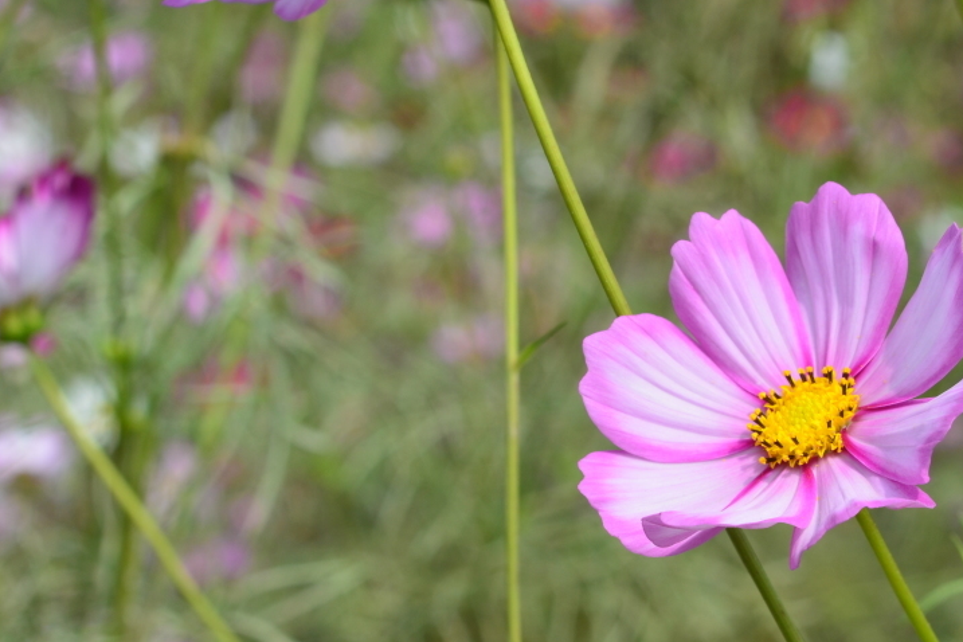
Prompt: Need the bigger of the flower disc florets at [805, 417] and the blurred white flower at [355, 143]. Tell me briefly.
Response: It'd be the blurred white flower.

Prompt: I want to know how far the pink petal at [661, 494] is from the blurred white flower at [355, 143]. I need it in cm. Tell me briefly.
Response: 60.5 cm

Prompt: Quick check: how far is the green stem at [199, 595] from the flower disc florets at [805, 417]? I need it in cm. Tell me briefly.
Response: 15.6 cm

